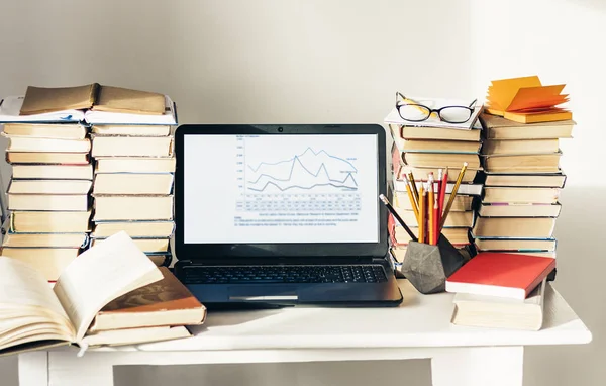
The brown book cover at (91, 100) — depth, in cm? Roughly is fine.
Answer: Maybe 202 centimeters.
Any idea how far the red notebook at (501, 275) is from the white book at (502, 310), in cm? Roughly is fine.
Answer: About 8 centimeters, straight-line.
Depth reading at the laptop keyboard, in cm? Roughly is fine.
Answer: Maybe 202 centimeters.
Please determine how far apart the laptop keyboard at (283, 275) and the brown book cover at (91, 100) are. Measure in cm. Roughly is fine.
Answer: That's roughly 46 centimeters.
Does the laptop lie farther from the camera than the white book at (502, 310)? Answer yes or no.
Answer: yes
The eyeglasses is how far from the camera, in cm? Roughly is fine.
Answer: About 204 centimeters from the camera.
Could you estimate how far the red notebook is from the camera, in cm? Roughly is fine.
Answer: Maybe 189 centimeters.
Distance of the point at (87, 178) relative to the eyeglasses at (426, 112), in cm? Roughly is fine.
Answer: Looks like 62 centimeters.
